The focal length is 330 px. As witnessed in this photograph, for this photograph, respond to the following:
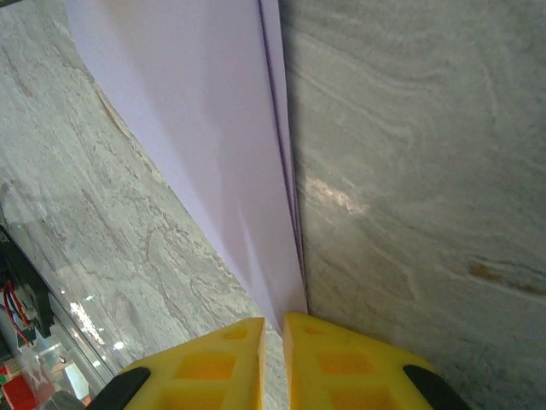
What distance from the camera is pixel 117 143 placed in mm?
128

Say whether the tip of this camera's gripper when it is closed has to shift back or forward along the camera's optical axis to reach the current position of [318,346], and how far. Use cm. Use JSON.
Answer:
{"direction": "back", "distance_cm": 2.2}

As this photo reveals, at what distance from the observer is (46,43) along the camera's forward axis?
5.63 inches

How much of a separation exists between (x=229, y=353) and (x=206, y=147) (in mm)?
52

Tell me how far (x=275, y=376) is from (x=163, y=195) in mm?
71

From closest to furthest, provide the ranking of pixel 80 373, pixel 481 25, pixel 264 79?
pixel 481 25, pixel 264 79, pixel 80 373

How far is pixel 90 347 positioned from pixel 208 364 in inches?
9.15

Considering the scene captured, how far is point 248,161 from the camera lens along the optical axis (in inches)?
3.21

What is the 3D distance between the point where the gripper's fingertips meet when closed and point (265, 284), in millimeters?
14

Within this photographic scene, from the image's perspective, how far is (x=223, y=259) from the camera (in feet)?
0.337

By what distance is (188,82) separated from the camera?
0.289 ft

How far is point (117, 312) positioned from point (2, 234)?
0.786 feet

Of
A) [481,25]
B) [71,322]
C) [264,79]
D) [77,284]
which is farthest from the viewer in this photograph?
[71,322]

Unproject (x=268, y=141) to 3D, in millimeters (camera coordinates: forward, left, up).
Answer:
(75, 1, 14)

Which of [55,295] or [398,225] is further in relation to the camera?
[55,295]

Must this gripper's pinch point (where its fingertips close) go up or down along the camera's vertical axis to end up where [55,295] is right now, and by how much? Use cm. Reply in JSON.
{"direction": "down", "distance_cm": 4.0}

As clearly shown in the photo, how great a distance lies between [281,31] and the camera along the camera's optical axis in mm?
69

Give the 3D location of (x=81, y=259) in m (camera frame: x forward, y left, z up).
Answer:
(0.200, 0.116, -0.032)

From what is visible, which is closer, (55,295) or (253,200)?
(253,200)

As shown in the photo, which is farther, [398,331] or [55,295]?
[55,295]

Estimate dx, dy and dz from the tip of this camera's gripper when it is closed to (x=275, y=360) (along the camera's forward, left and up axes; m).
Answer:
(0.010, 0.000, -0.013)

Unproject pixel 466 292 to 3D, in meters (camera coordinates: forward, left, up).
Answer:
(0.060, -0.035, -0.016)

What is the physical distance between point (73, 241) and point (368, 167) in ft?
0.641

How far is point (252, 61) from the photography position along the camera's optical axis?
0.071 m

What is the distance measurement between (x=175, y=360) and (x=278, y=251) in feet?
0.111

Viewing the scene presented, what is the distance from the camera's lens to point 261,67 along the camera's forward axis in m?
0.070

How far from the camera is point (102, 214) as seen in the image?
6.23 inches
